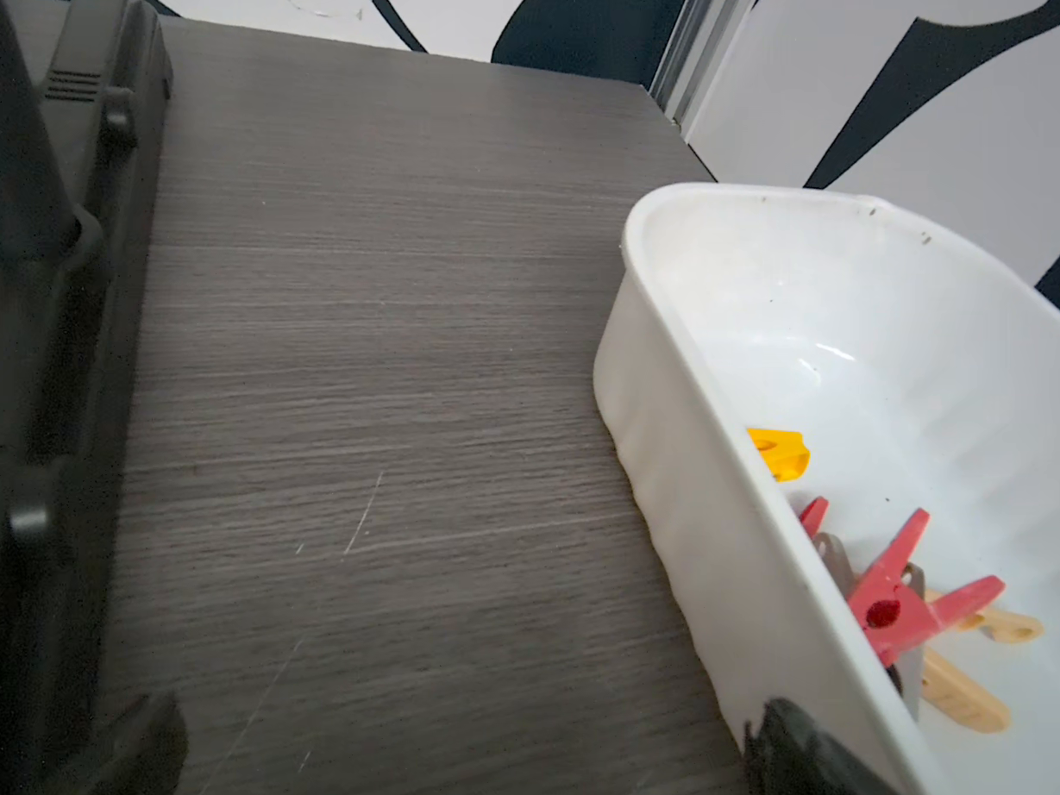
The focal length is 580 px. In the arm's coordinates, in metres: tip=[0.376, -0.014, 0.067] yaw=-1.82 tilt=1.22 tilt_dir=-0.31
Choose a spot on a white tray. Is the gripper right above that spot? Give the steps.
White tray: at (816, 315)
Spot straight below the gripper: (449, 793)
Error right in the image ≈ 0.142 m
Error up in the image ≈ 0.159 m
Image right, in the arm's axes = (cos(yaw), sin(yaw)) = (cos(-1.82), sin(-1.82)) = (-0.247, -0.969)
Image up, in the arm's axes = (-sin(yaw), cos(yaw)) = (0.969, -0.247)
Move = error right * image right + error up * image up = 0.142 * (-0.247, -0.969) + 0.159 * (0.969, -0.247) = (0.119, -0.177) m
New position = tip + move = (0.376, -0.014) + (0.119, -0.177) = (0.495, -0.191) m
Length of the move = sqrt(0.119^2 + (-0.177)^2) = 0.213 m
Lined up (within 0.02 m)? 0.213 >= 0.02, so no
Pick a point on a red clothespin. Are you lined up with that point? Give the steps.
Red clothespin: at (896, 616)
Spot straight below the gripper: (449, 793)
Error right in the image ≈ 0.124 m
Error up in the image ≈ 0.042 m
Image right, in the arm's axes = (cos(yaw), sin(yaw)) = (cos(-1.82), sin(-1.82)) = (-0.247, -0.969)
Image up, in the arm's axes = (-sin(yaw), cos(yaw)) = (0.969, -0.247)
Move = error right * image right + error up * image up = 0.124 * (-0.247, -0.969) + 0.042 * (0.969, -0.247) = (0.010, -0.131) m
New position = tip + move = (0.376, -0.014) + (0.010, -0.131) = (0.386, -0.145) m
Length of the move = sqrt(0.010^2 + (-0.131)^2) = 0.131 m
Lined up (within 0.02 m)? 0.131 >= 0.02, so no
